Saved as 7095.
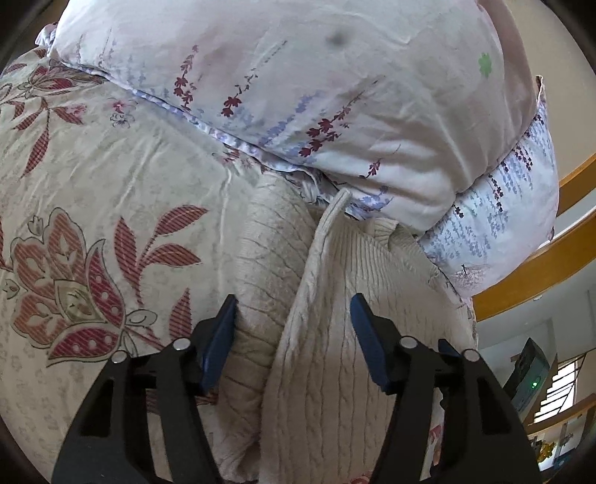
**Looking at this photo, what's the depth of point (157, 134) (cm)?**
13.1

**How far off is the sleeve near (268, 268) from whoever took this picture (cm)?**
12.6

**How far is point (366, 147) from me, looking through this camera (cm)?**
16.1

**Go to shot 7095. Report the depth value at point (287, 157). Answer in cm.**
17.5

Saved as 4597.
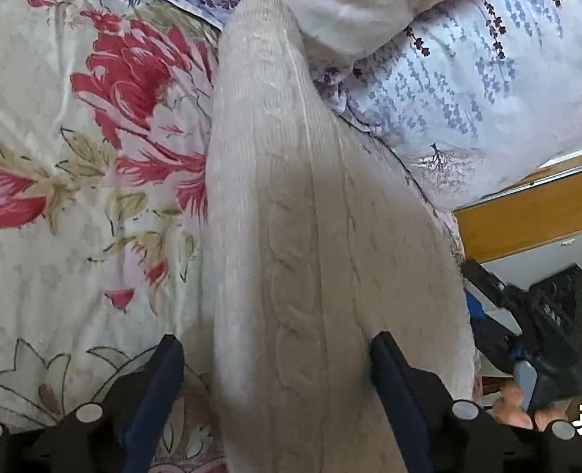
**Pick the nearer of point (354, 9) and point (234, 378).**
point (234, 378)

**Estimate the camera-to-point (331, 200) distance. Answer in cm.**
13.1

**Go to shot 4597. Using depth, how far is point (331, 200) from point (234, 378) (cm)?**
7.1

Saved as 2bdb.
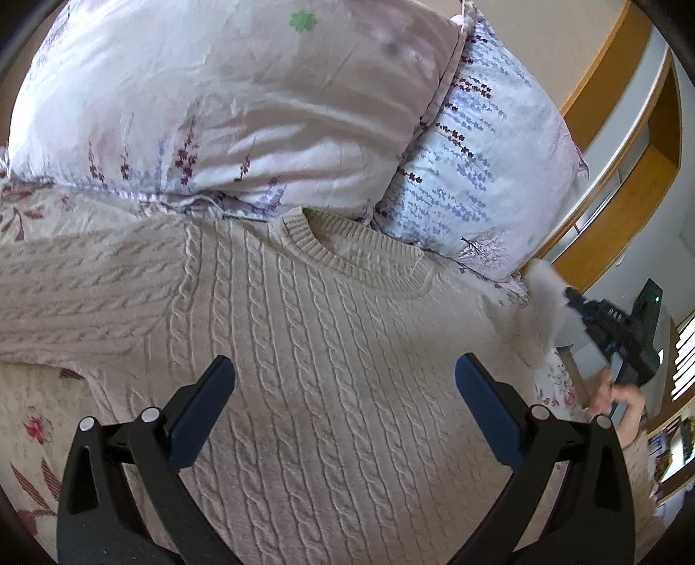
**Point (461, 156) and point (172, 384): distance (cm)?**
40.2

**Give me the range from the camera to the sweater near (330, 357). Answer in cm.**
20.8

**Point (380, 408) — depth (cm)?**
19.6

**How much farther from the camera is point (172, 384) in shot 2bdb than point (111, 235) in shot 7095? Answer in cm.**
4.0

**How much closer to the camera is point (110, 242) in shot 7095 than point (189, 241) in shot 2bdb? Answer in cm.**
10.9

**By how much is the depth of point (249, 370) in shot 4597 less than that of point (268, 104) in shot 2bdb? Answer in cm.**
7.6

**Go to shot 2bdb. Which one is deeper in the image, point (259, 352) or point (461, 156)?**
point (461, 156)

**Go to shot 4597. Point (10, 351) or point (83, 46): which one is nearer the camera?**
point (10, 351)

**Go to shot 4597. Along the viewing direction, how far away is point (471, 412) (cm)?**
7.3

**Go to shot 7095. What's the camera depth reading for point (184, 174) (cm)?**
13.7

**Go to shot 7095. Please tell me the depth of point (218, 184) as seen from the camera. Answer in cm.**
15.3

